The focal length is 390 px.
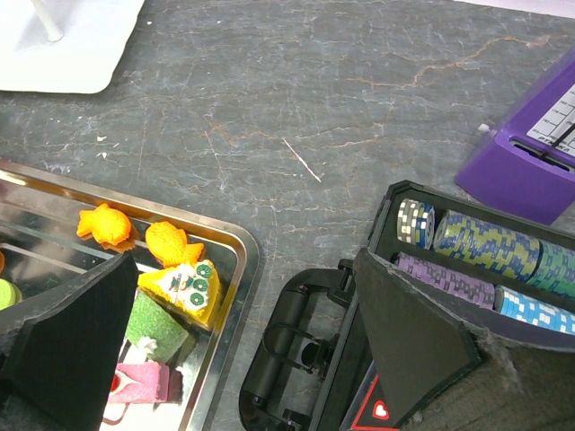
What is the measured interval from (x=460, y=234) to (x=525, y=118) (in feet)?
0.390

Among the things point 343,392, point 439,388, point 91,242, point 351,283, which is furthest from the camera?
point 91,242

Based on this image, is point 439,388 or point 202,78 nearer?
point 439,388

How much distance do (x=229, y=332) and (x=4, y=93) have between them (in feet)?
1.388

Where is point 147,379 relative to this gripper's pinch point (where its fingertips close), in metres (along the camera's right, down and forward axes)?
(-0.089, 0.107, 0.134)

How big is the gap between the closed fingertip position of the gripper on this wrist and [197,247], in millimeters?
221

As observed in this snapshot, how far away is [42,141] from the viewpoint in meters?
0.425

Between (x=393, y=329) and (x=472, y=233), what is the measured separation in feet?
0.746

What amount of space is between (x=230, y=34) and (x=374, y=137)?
0.243 metres

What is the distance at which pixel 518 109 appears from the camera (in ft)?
1.141

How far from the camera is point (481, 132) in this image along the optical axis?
0.442 metres

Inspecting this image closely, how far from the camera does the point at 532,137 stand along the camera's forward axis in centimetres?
34.7

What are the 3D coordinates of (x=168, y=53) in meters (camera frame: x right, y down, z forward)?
(-0.156, -0.212, 0.494)

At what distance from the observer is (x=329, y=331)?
0.338m

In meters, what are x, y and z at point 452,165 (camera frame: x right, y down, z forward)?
(0.170, -0.052, 0.421)

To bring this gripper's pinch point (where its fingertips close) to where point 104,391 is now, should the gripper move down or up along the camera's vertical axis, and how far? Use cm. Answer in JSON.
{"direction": "down", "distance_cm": 3.5}

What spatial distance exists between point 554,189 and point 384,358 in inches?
12.27

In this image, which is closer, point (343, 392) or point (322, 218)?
point (343, 392)

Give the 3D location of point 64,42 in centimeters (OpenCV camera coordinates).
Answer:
(-30.0, -23.3, 49.2)

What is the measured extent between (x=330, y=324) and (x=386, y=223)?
0.100m

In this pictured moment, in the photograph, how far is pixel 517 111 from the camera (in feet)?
1.144

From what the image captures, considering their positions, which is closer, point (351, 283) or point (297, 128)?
point (351, 283)

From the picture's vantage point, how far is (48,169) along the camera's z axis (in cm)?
40.7

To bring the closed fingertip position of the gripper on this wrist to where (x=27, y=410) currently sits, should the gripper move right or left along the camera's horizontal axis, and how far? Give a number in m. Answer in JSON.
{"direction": "left", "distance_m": 0.034}

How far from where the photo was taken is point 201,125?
0.439 metres

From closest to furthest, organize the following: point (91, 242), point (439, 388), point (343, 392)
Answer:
point (439, 388) → point (343, 392) → point (91, 242)

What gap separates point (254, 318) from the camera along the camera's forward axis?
34.1 cm
